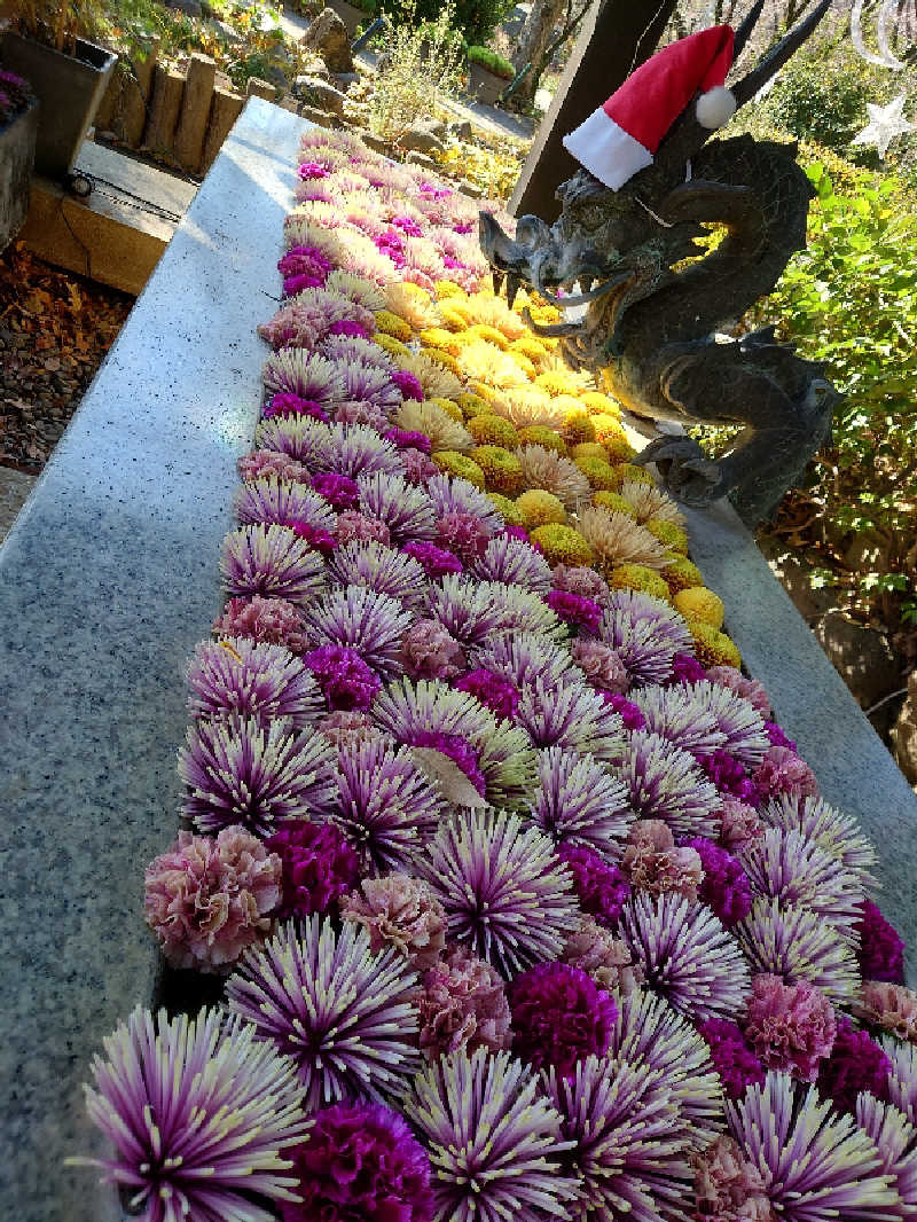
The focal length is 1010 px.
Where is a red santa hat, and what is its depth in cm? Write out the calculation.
Pixel: (656, 106)
Endpoints: (582, 165), (734, 36)
Apparent size = √((734 − 582)² + (165 − 36)²) = 199 px
True size ≈ 19.1 cm
Distance = focal length × true size / apparent size = 1010 × 19.1 / 199 = 96.9 cm
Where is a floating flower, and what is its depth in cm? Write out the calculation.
Pixel: (331, 1008)
Endpoints: (260, 947), (407, 1079)
Apparent size = √((407 − 260)² + (1079 − 947)²) = 198 px
True size ≈ 8.3 cm
Distance = focal length × true size / apparent size = 1010 × 8.3 / 198 = 42.3 cm
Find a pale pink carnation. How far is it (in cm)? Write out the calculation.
Pixel: (212, 897)
Endpoints: (165, 957), (257, 838)
Apparent size = √((257 − 165)² + (957 − 838)²) = 150 px
True size ≈ 6.7 cm
Distance = focal length × true size / apparent size = 1010 × 6.7 / 150 = 45.1 cm
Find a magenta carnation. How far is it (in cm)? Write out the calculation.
Pixel: (559, 1017)
Endpoints: (527, 972), (587, 1056)
Apparent size = √((587 − 527)² + (1056 − 972)²) = 103 px
True size ≈ 4.8 cm
Distance = focal length × true size / apparent size = 1010 × 4.8 / 103 = 47.1 cm
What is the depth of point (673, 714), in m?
0.71
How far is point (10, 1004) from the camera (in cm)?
39.9
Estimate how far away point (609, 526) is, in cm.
94.3
